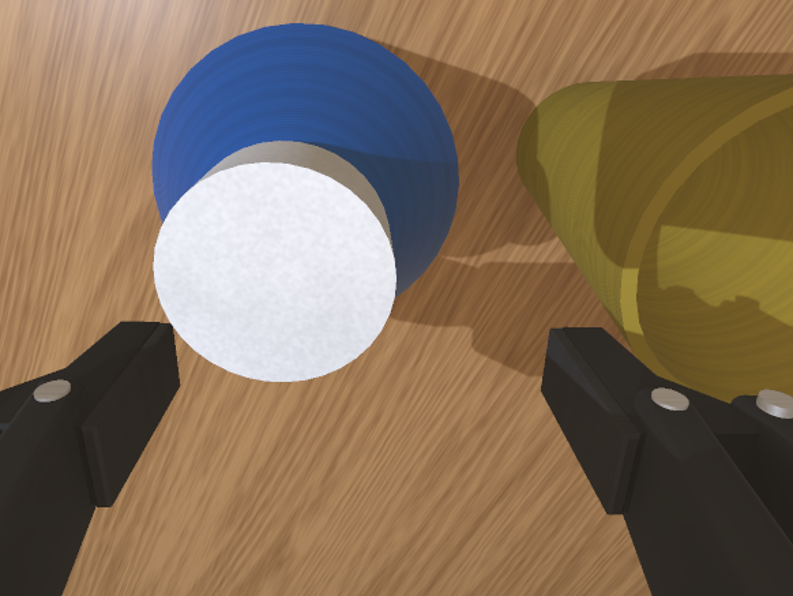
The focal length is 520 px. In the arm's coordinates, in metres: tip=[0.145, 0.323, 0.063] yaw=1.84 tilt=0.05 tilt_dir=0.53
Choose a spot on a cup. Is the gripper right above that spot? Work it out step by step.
Cup: at (721, 236)
Where the gripper would land: (358, 196)
Error right in the image ≈ 0.104 m
Error up in the image ≈ 0.005 m, ignoring height (the point only appears below the landing spot because of the viewpoint)
Image right, in the arm's axes = (cos(yaw), sin(yaw)) = (cos(1.84), sin(1.84)) = (-0.266, 0.964)
Image up, in the arm's axes = (-sin(yaw), cos(yaw)) = (-0.964, -0.266)
Move = error right × image right + error up × image up = 0.104 × (-0.266, 0.964) + 0.005 × (-0.964, -0.266) = (-0.032, 0.099) m
Goal = tip + move = (0.145, 0.323) + (-0.032, 0.099) = (0.113, 0.422) m
Length of the move = √((-0.032)² + 0.099²) = 0.104 m
Lined up (within 0.02 m)? 0.104 ≥ 0.02, so no
